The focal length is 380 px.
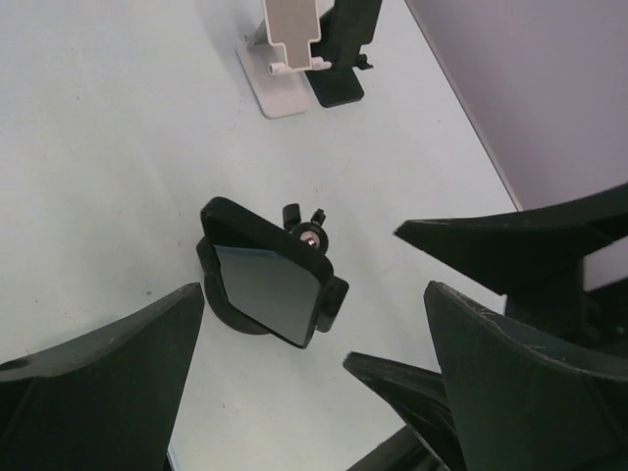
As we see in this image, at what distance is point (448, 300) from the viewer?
0.403 ft

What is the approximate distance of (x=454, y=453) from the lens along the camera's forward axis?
0.552ft

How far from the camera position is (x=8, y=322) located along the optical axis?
32.3 cm

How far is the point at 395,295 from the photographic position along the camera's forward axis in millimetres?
471

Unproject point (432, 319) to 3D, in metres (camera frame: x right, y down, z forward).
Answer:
(0.042, 0.030, 0.141)

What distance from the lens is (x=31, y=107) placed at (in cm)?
37.6

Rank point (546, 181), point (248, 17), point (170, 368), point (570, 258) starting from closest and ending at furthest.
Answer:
point (170, 368) < point (570, 258) < point (248, 17) < point (546, 181)

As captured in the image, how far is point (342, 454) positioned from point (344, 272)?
194 mm

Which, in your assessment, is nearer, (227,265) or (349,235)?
(227,265)

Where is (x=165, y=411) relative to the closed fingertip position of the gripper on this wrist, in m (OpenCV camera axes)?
(-0.043, 0.034, -0.036)

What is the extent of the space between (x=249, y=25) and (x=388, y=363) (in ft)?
1.60

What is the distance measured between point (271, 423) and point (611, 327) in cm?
31.1

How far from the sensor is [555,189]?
1.989 feet

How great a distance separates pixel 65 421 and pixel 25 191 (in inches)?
14.63

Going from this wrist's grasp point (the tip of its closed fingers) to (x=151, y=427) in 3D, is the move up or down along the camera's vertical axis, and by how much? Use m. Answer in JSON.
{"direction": "down", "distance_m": 0.034}

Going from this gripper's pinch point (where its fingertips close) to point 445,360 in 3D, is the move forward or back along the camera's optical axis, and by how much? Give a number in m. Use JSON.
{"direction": "back", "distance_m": 0.023}

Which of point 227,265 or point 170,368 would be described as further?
point 227,265

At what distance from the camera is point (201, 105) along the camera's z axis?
0.44 meters

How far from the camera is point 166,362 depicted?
0.376 ft

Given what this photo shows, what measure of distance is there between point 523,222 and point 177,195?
33.2 centimetres

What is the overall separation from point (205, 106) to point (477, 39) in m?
0.47

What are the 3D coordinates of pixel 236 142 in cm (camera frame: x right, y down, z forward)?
(-9.4, -11.2, 44.7)

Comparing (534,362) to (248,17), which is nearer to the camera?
(534,362)

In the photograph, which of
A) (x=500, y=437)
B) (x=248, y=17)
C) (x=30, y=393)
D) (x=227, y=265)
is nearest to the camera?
(x=30, y=393)

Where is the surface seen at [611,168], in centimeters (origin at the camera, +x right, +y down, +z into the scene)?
(41.3, -9.9, 53.2)

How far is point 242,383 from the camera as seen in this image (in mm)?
379

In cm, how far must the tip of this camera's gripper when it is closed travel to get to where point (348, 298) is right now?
30.3
